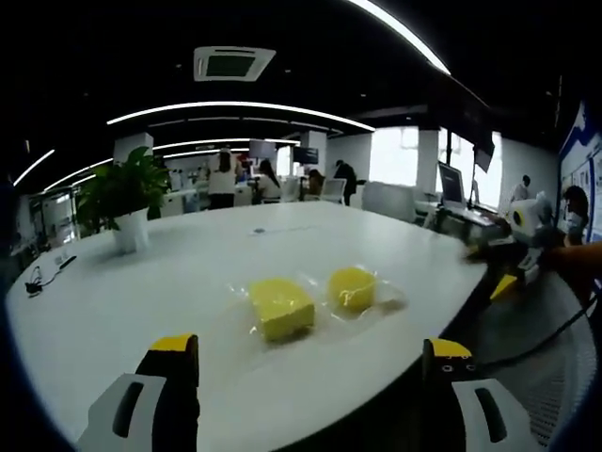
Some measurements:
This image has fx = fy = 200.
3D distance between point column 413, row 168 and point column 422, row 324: 5156 millimeters
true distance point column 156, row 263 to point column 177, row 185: 5211 millimeters
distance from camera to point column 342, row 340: 236 millimeters
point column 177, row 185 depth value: 4212 millimeters
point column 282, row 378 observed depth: 179 millimeters
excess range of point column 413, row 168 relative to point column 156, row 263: 3899 millimeters
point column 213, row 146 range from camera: 5352 millimeters
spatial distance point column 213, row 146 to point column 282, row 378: 6984 millimeters
